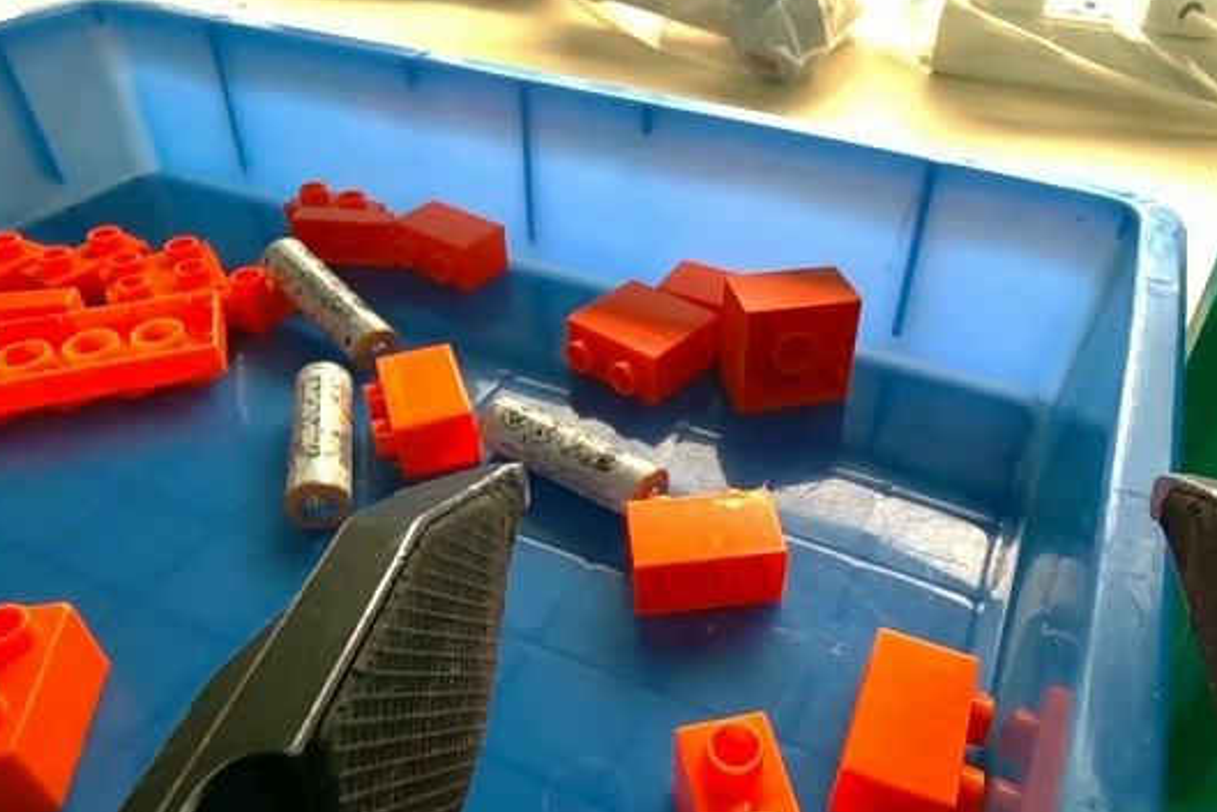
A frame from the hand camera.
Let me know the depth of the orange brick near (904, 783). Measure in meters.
0.156 m
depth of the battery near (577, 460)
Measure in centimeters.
22.2 cm
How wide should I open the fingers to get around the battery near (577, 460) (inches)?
0.5 in
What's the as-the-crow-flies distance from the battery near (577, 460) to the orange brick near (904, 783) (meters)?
0.107 m
